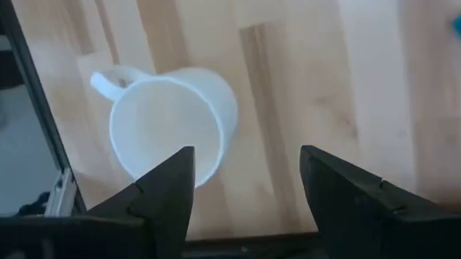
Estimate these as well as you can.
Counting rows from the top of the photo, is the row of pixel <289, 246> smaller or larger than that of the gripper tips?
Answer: Larger
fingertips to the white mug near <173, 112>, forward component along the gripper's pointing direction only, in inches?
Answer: 7.1 in
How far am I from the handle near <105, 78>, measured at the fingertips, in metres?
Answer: 0.154 m
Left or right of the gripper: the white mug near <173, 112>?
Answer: Left
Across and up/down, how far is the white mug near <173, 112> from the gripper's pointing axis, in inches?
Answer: 2.3 in to the left, then 2.1 in down
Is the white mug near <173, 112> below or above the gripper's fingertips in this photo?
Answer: Above
